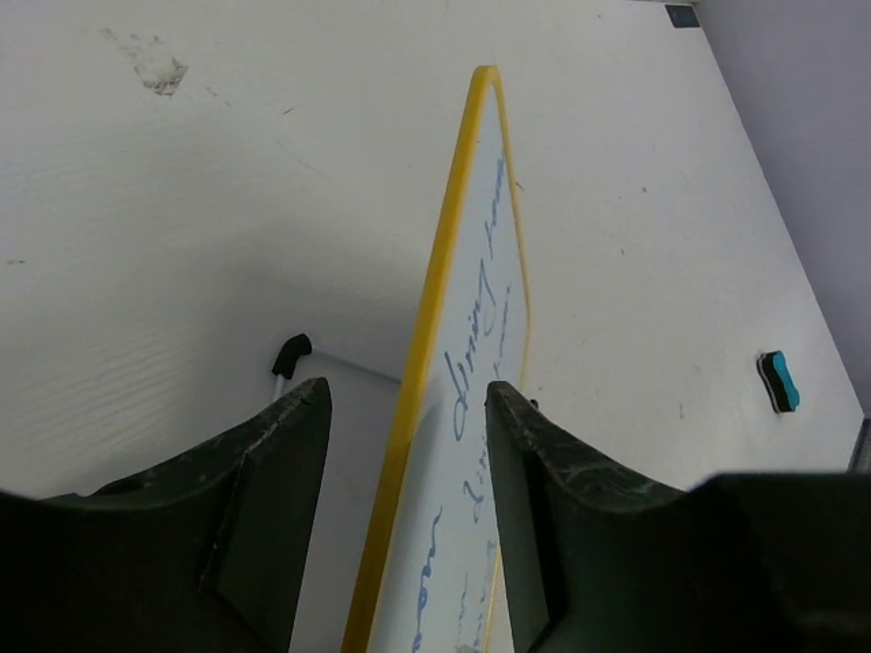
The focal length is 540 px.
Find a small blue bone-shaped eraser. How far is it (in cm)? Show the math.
Location: (772, 367)
Endpoints: (767, 352), (790, 412)
Size in pixels = √((790 − 767)² + (412 − 352)²) = 64 px
Real size ≈ 7.6 cm
Distance = focal length × real size / size in pixels = 540 × 7.6 / 64 = 64.1 cm
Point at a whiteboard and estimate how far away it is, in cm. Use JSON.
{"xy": [425, 581], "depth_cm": 15.4}
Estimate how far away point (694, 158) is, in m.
0.663
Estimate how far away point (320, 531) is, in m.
0.270
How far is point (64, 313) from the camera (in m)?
0.225
